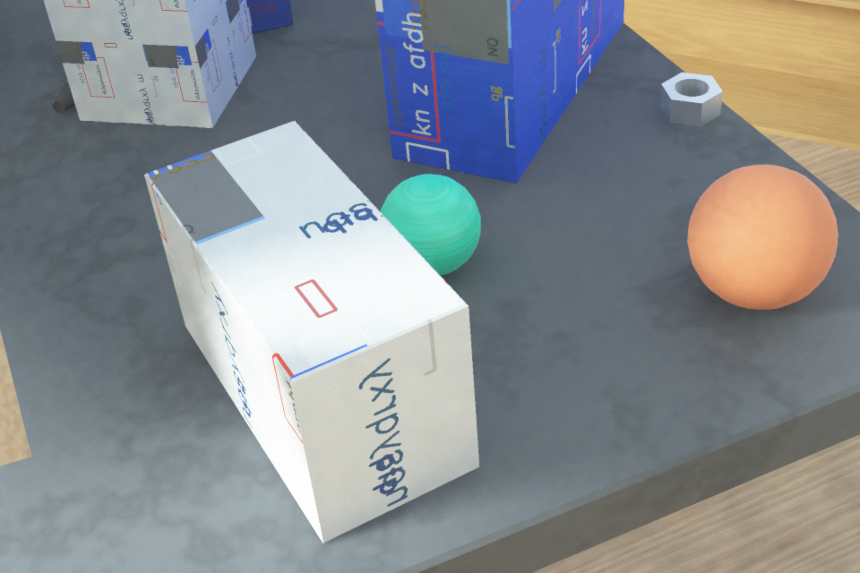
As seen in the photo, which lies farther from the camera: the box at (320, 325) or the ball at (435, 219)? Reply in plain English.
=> The ball, it's more distant.
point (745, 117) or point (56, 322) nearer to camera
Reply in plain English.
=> Point (56, 322) is closest.
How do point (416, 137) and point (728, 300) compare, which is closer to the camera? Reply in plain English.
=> Going with point (728, 300).
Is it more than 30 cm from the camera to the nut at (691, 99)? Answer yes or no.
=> Yes
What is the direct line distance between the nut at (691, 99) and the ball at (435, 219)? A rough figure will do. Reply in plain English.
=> Looks like 17 cm.
